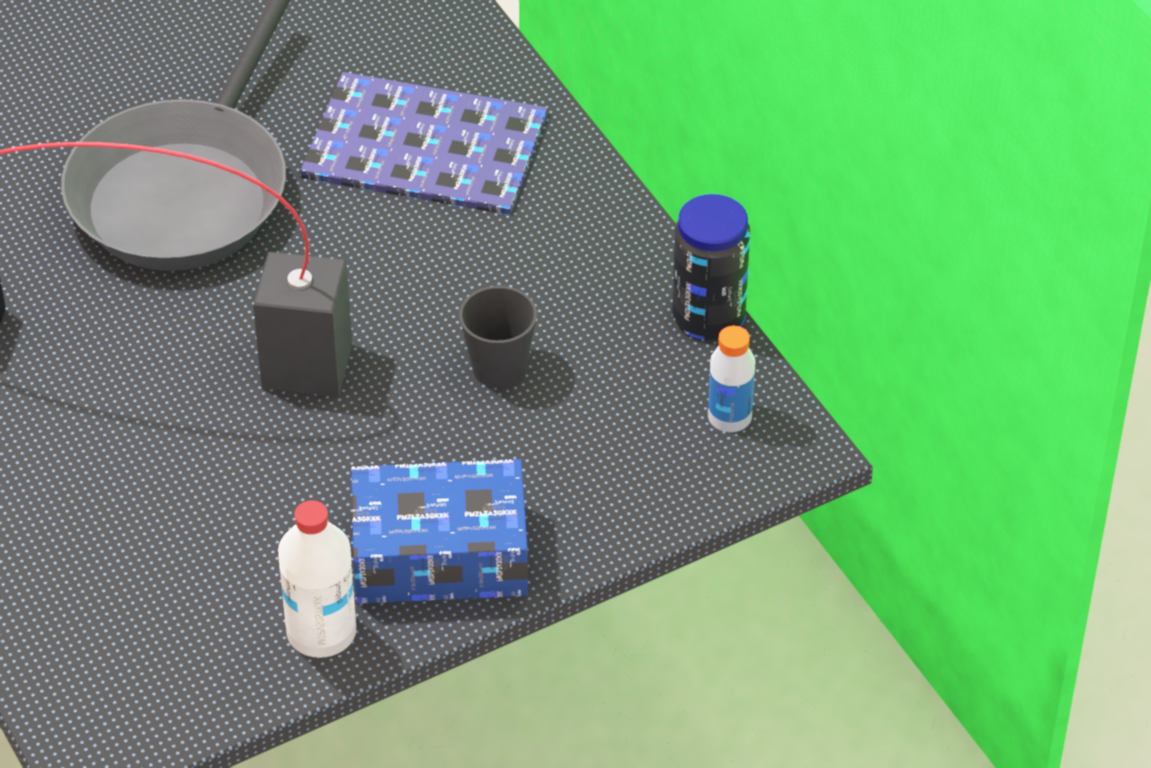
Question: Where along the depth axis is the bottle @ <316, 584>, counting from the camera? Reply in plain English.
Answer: The bottle @ <316, 584> is at a depth of 3.18 m.

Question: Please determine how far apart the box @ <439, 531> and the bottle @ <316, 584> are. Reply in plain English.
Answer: Between the box @ <439, 531> and the bottle @ <316, 584>, the distance is 0.15 m.

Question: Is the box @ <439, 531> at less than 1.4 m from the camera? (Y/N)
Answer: N

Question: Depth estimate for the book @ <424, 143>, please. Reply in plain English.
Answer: The distance from the camera to the book @ <424, 143> is 3.72 m.

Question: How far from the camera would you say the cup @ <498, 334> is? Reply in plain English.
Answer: Seen from the camera, the cup @ <498, 334> lies at a depth of 3.51 m.

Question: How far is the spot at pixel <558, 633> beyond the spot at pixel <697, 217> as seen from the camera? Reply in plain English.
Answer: The offset in depth of the spot at pixel <558, 633> relative to the spot at pixel <697, 217> is 0.88 m.

